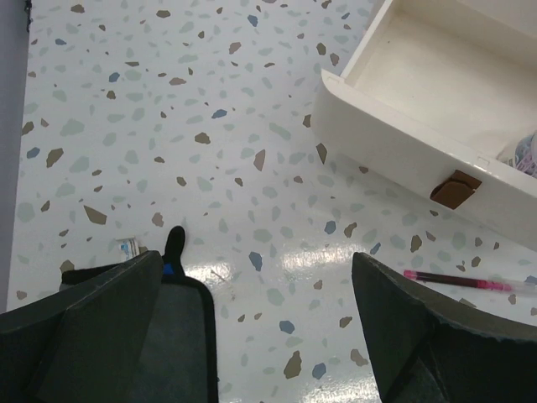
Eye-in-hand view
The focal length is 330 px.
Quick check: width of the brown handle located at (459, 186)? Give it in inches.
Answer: Around 0.9 inches, I'd say.
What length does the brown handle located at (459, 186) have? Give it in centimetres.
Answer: About 3.3 centimetres, I think.
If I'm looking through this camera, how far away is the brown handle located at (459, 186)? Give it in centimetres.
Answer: Looks like 24.5 centimetres.
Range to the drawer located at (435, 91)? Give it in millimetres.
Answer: The drawer located at (435, 91) sits about 320 millimetres away.
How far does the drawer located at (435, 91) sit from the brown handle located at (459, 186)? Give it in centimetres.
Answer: My estimate is 12.4 centimetres.
